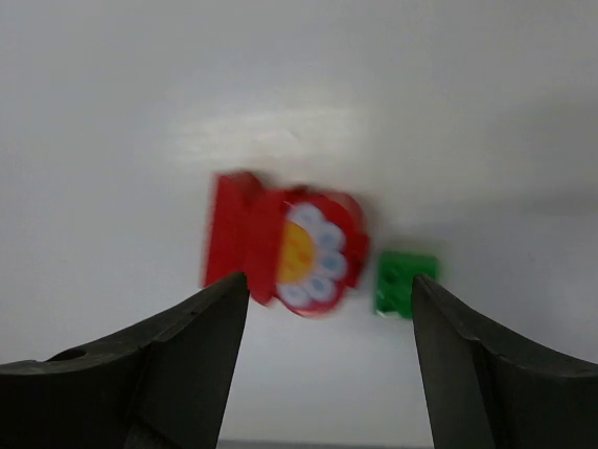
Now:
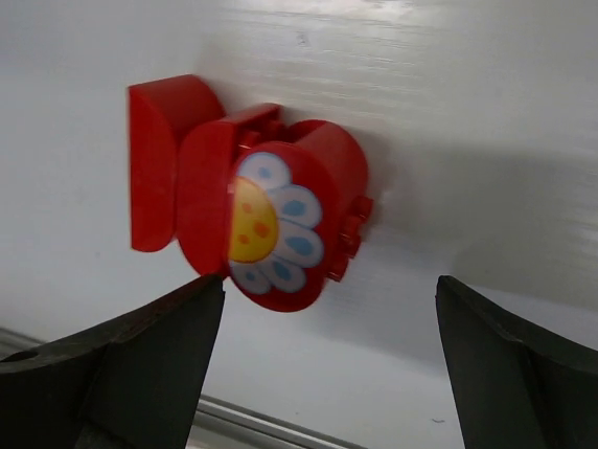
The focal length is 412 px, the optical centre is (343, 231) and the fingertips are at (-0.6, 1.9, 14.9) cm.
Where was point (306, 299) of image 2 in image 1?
[334, 304]
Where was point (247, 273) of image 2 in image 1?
[292, 291]
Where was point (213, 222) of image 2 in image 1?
[268, 259]
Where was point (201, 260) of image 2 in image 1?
[258, 289]
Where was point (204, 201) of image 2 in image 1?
[262, 244]
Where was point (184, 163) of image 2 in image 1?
[249, 221]
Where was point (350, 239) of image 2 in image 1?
[361, 258]
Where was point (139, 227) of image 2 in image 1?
[213, 271]
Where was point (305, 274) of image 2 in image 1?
[333, 285]
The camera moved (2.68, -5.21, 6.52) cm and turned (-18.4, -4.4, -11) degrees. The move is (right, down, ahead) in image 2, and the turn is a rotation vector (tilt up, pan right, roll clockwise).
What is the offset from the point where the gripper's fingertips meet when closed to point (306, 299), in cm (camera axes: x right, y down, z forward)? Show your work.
Match in image 1: (334, 304)
Lens distortion: small
Corrected for the turn = (334, 304) rotated by (18.4, 4.4, 11) degrees = (365, 171)
Disparity in y = 171 - 299 = -128 px
Pixels from centre = 171 - 231 = -60 px
Depth = (focal length * move down - pixels from centre * move ahead) / disparity = (412 * (-5.21) - (-60) * 6.52) / (-128) = (-2146.52 - (-391.2)) / (-128) = -1755.32 / (-128) = 13.7 cm
Right of the camera = (x - centre x) * depth / focal length = (306 - 343) * 13.7 / 412 = -1.2 cm
Down from the camera = (y - centre y) * depth / focal length = (299 - 231) * 13.7 / 412 = 2.3 cm
From the fingertips = (right, down, depth) - fingertips = (-1.2, 2.3, 13.7) - (-0.6, 1.9, 14.9) = (-0.6, 0.4, -1.2) cm
Would closing now pinch that exact spot? yes
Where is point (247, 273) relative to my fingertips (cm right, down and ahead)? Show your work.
Match in image 1: (292, 291)
Lens distortion: small
Corrected for the turn = (292, 291) rotated by (18.4, 4.4, 11) degrees = (326, 150)
Disparity in y = 150 - 273 = -123 px
Pixels from centre = 150 - 231 = -81 px
Depth = (focal length * move down - pixels from centre * move ahead) / disparity = (412 * (-5.21) - (-81) * 6.52) / (-123) = (-2146.52 - (-528.12)) / (-123) = -1618.4 / (-123) = 13.2 cm
Right of the camera = (x - centre x) * depth / focal length = (247 - 343) * 13.2 / 412 = -3.1 cm
Down from the camera = (y - centre y) * depth / focal length = (273 - 231) * 13.2 / 412 = 1.3 cm
From the fingertips = (right, down, depth) - fingertips = (-3.1, 1.3, 13.2) - (-0.6, 1.9, 14.9) = (-2.5, -0.6, -1.7) cm
Would closing now pinch that exact spot? maybe
